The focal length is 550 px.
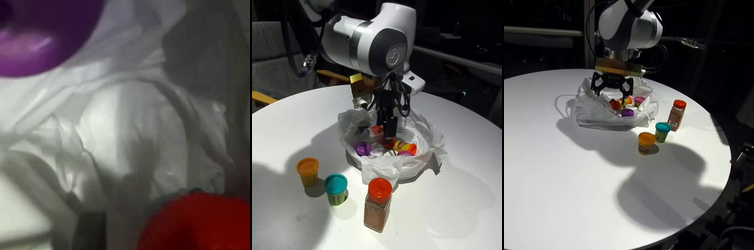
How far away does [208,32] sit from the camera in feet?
0.586

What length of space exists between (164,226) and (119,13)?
2.68 inches

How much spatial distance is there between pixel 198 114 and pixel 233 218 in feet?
0.124

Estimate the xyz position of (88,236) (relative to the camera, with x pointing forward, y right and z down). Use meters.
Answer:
(0.138, -0.009, 0.028)

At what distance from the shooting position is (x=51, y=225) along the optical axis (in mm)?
173

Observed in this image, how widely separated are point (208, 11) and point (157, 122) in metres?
0.041

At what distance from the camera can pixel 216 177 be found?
193 millimetres

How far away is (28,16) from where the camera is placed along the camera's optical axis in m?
0.128

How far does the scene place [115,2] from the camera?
17.3 centimetres

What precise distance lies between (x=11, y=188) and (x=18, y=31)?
59 millimetres

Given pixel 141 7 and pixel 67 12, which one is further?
pixel 141 7

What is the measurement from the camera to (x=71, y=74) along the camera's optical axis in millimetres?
180

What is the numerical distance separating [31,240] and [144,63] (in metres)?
0.067

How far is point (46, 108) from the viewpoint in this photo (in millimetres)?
184

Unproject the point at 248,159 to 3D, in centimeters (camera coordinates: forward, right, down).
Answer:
(18.6, 4.2, 1.2)

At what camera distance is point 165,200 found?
7.78 inches

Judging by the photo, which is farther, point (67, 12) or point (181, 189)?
point (181, 189)

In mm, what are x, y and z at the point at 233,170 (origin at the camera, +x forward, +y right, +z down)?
(190, 38, 16)

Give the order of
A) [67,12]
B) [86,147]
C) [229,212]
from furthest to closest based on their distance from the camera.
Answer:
[86,147] > [229,212] > [67,12]

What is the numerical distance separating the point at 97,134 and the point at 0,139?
0.106 feet

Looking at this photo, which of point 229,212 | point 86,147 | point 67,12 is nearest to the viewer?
point 67,12

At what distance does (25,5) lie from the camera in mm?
127
